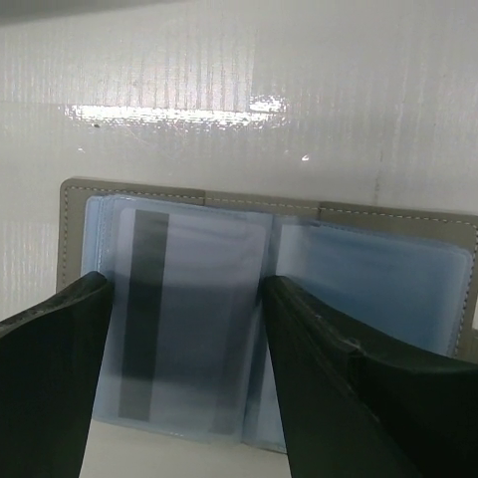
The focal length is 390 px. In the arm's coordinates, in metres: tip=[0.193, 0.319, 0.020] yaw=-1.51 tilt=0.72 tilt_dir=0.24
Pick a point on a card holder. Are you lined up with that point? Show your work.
Card holder: at (380, 264)
Spot straight below the gripper: (187, 285)
Error right in the image ≈ 0.069 m
Error up in the image ≈ 0.012 m
Image right, in the arm's axes = (cos(yaw), sin(yaw)) = (cos(-1.51), sin(-1.51)) = (0.061, -0.998)
Image up, in the arm's axes = (-sin(yaw), cos(yaw)) = (0.998, 0.061)
Move = error right × image right + error up × image up = 0.069 × (0.061, -0.998) + 0.012 × (0.998, 0.061) = (0.016, -0.068) m
Target = tip + move = (0.193, 0.319) + (0.016, -0.068) = (0.209, 0.251) m
Length of the move = √(0.016² + (-0.068)²) = 0.070 m
Lined up (within 0.02 m)? 0.070 ≥ 0.02, so no
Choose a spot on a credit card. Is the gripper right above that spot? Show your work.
Credit card: at (201, 309)
Spot straight below the gripper: (187, 285)
Error right in the image ≈ 0.006 m
Error up in the image ≈ -0.008 m
Image right, in the arm's axes = (cos(yaw), sin(yaw)) = (cos(-1.51), sin(-1.51)) = (0.061, -0.998)
Image up, in the arm's axes = (-sin(yaw), cos(yaw)) = (0.998, 0.061)
Move = error right × image right + error up × image up = 0.006 × (0.061, -0.998) + (-0.008) × (0.998, 0.061) = (-0.008, -0.006) m
Target = tip + move = (0.193, 0.319) + (-0.008, -0.006) = (0.185, 0.313) m
Length of the move = √((-0.008)² + (-0.006)²) = 0.010 m
Lined up (within 0.02 m)? 0.010 < 0.02, so yes
